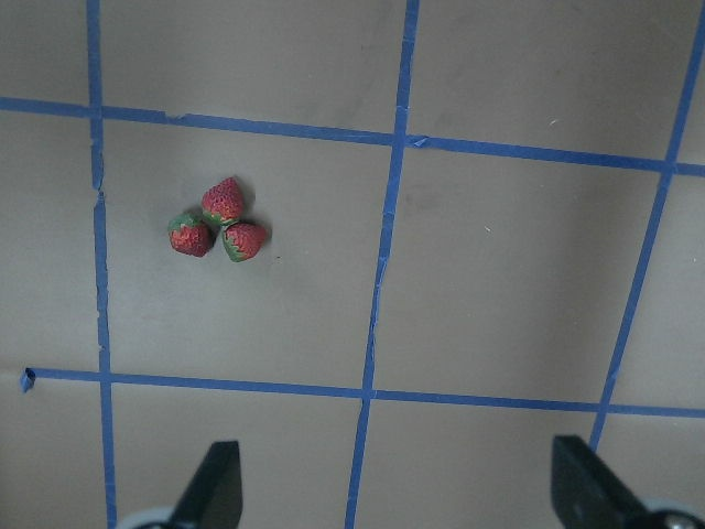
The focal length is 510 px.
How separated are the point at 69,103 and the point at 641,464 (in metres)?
0.636

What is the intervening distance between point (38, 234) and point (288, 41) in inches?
10.40

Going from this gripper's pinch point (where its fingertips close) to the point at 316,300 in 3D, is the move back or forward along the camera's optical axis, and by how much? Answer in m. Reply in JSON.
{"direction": "forward", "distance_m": 0.301}

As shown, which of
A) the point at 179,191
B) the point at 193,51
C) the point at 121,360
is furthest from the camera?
the point at 121,360

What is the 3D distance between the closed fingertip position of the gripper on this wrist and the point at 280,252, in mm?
306

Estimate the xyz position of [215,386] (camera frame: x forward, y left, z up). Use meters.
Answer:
(0.481, 0.131, -0.113)

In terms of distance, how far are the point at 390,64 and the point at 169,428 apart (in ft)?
1.270

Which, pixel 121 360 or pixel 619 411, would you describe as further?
pixel 619 411

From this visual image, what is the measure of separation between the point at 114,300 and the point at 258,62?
24.0cm

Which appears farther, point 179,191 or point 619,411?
point 619,411

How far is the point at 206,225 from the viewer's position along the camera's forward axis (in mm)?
437

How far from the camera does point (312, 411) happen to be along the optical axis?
49.4 centimetres

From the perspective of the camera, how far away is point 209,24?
1.288ft

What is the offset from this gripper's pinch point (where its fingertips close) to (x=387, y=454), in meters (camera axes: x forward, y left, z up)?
(0.351, -0.021, -0.131)

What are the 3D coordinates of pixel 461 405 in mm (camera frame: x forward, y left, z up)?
(499, -104, -136)

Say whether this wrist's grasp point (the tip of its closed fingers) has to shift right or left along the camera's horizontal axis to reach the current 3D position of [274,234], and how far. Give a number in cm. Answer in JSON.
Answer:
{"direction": "left", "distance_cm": 8.1}

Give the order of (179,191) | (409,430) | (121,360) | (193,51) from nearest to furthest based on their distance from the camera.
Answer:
(193,51) < (179,191) < (121,360) < (409,430)

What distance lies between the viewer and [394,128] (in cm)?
42.1

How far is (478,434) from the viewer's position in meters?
0.510

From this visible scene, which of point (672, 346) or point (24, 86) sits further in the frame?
point (672, 346)

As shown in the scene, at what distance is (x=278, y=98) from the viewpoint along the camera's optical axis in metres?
0.410

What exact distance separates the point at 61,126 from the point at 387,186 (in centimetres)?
26.8

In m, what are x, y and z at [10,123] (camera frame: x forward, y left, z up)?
(0.406, 0.274, 0.113)

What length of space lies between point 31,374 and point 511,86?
0.494m

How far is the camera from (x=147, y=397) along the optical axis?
48.1cm

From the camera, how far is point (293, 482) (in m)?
0.516

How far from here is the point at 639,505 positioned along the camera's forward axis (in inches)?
4.42
